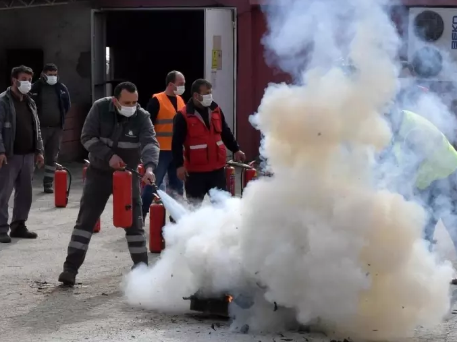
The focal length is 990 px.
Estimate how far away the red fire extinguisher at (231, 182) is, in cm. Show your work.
Opposite edges: (230, 164), (232, 195)
Physical span ≈ 35.5 cm
Apparent span = √((232 - 230)² + (195 - 164)²) = 31 px
Depth = focal length · physical span / apparent span = 990 · 35.5 / 31 = 1133.7 cm
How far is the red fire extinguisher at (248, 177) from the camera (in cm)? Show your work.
Opposite edges: (253, 161), (242, 191)
Physical span ≈ 35.1 cm
Apparent span = √((253 - 242)² + (191 - 161)²) = 32 px
Depth = focal length · physical span / apparent span = 990 · 35.1 / 32 = 1085.9 cm
